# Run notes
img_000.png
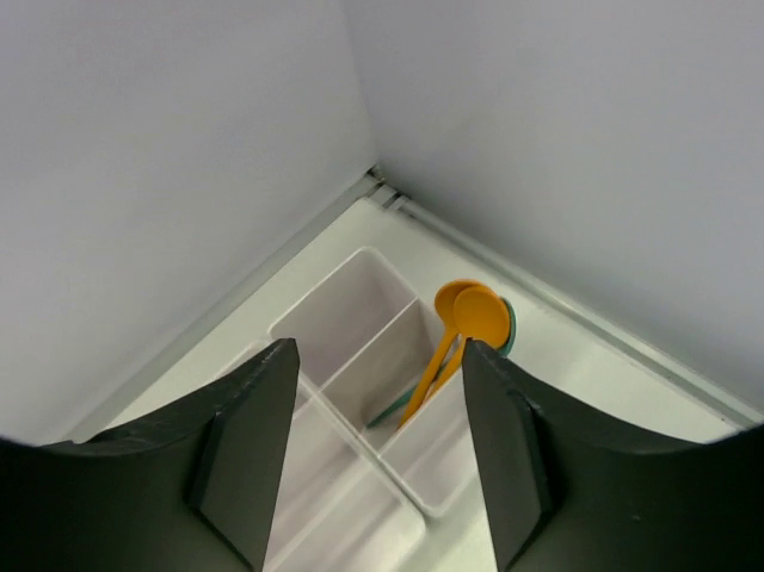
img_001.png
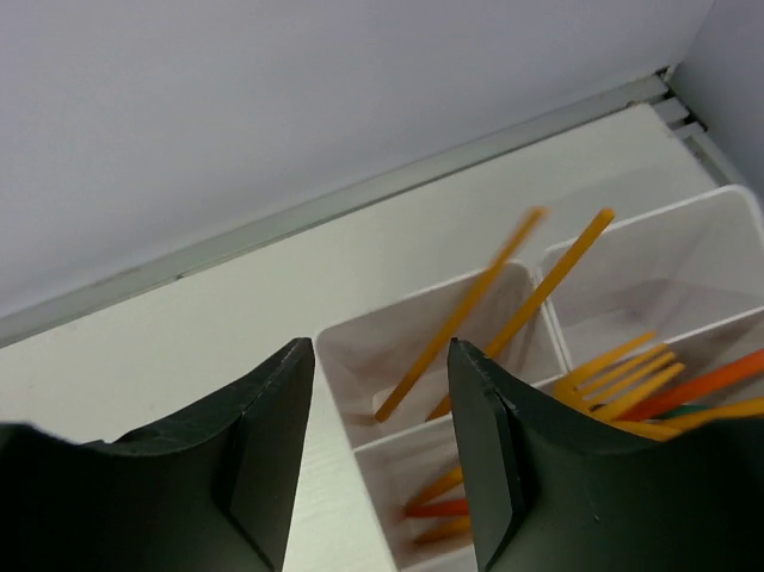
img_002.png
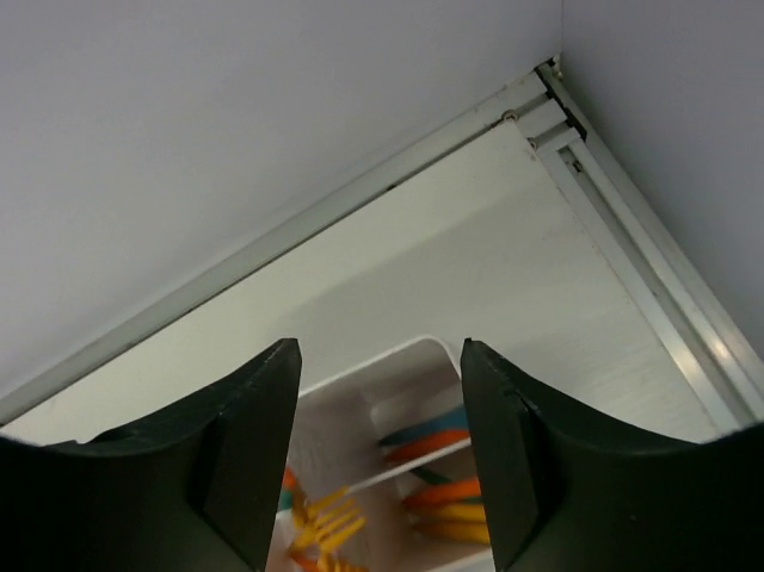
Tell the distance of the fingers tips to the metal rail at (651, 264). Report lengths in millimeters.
254
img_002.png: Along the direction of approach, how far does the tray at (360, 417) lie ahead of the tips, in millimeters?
59
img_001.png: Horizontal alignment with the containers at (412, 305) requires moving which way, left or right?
right
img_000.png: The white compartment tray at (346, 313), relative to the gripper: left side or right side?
left
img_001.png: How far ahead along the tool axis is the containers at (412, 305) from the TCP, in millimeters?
41
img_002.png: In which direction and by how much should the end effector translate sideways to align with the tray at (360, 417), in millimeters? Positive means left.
13
